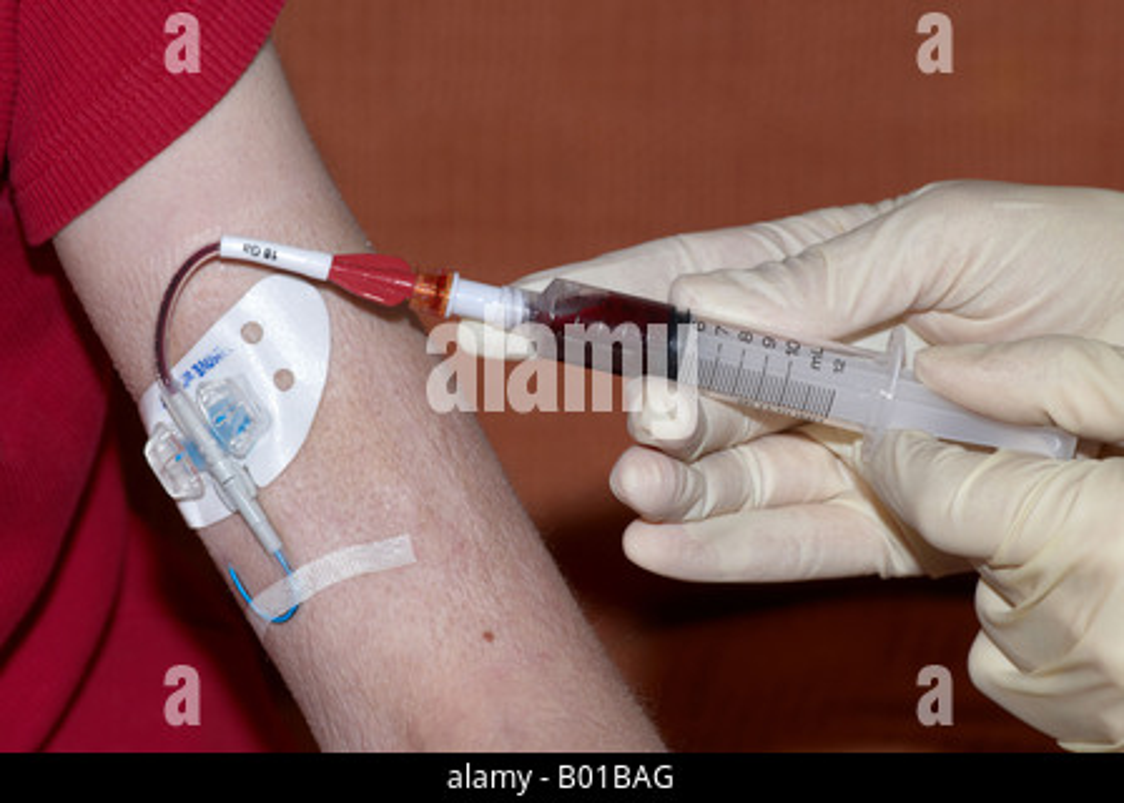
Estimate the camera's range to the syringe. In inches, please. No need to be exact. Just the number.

15

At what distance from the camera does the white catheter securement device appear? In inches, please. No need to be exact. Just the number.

13

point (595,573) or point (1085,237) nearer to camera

point (1085,237)

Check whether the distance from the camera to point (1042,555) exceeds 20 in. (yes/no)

no

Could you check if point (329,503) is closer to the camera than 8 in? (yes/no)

no

